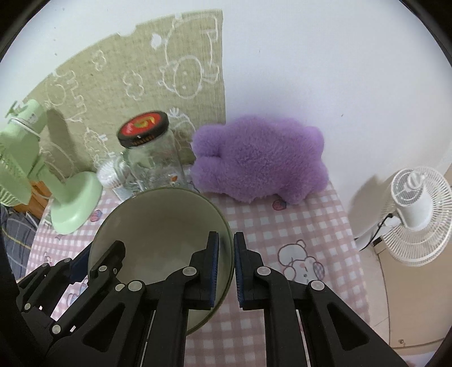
is the purple plush toy over 20 cm wide Nope
I'd like the distance from the camera to the purple plush toy. Use cm. 23.5 cm
